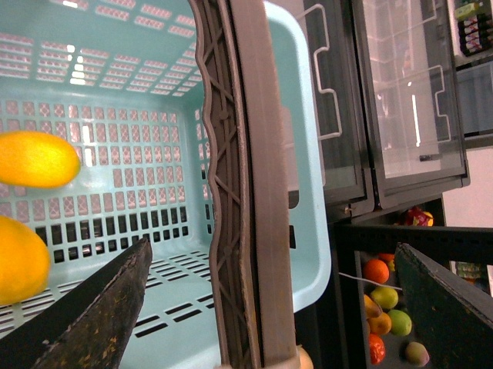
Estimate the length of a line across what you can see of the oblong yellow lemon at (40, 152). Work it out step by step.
Physical span ≈ 5.1 cm
Endpoints: (40, 132), (40, 187)
Span in the image = 187 - 132 = 55 px
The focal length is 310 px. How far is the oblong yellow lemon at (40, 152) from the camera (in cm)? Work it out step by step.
Distance from the camera = focal length * physical span / span in the image = 310 * 5.1 / 55 = 28.7 cm
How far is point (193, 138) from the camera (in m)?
0.42
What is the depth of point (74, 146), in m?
0.34
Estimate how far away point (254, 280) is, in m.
0.10
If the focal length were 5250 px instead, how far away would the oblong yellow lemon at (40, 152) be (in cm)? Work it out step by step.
Distance from the camera = focal length * physical span / span in the image = 5250 * 5.1 / 55 = 486.8 cm
